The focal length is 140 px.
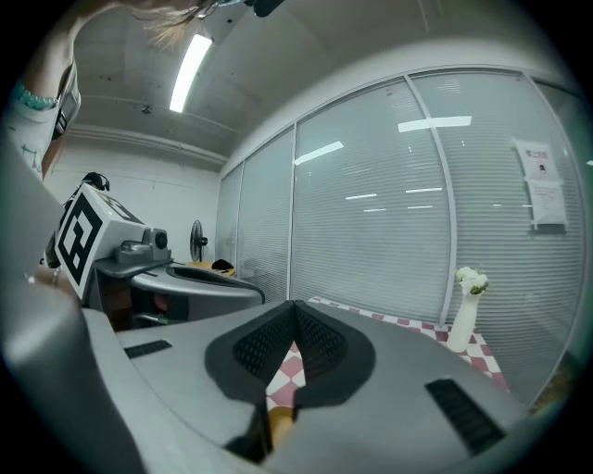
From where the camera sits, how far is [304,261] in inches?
42.71

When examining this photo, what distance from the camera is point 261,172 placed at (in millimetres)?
1577

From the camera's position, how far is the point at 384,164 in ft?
2.363

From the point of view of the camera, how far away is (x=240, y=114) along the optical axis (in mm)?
2153

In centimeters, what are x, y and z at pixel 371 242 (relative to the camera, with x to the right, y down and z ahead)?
(43.4, 5.2, 76.7)

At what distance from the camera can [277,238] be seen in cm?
130.2

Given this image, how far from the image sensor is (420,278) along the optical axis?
1.855ft

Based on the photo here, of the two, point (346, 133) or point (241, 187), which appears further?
point (241, 187)

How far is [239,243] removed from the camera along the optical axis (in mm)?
1826

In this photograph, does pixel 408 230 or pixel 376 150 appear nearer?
pixel 408 230

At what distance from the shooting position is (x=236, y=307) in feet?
0.306

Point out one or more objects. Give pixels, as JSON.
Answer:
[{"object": "container", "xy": [277, 423]}]

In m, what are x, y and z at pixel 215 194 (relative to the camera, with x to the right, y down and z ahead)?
(-1.747, -0.821, 2.676)

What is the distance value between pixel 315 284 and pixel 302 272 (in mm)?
147

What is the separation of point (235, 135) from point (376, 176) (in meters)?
2.937

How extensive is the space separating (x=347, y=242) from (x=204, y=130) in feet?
11.340

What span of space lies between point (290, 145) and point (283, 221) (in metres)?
0.780

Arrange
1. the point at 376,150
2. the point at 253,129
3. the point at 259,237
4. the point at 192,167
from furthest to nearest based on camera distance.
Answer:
the point at 192,167 > the point at 253,129 > the point at 259,237 > the point at 376,150
